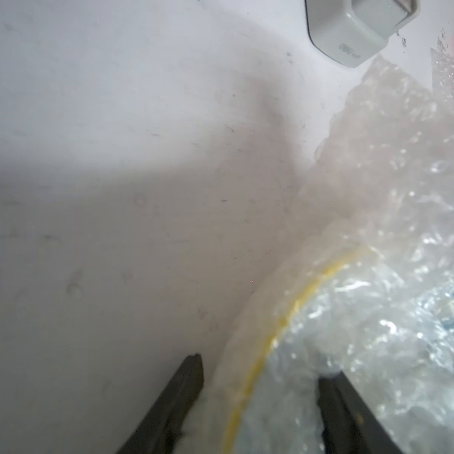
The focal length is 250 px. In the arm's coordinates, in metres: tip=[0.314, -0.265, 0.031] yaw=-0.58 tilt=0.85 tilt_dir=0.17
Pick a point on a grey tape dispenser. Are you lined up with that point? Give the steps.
Grey tape dispenser: at (357, 31)
Where the gripper would land if lowered straight down: (230, 351)
Error right in the image: about 0.064 m
Error up in the image: about 0.149 m
Image right, in the arm's axes = (cos(yaw), sin(yaw)) = (cos(-0.58), sin(-0.58)) = (0.836, -0.548)
Image up, in the arm's axes = (-sin(yaw), cos(yaw)) = (0.548, 0.836)
Move = error right * image right + error up * image up = 0.064 * (0.836, -0.548) + 0.149 * (0.548, 0.836) = (0.135, 0.089) m
New position = tip + move = (0.314, -0.265) + (0.135, 0.089) = (0.449, -0.176) m
Distance to move = sqrt(0.135^2 + 0.089^2) = 0.162 m
Lined up (within 0.02 m)? 0.162 >= 0.02, so no
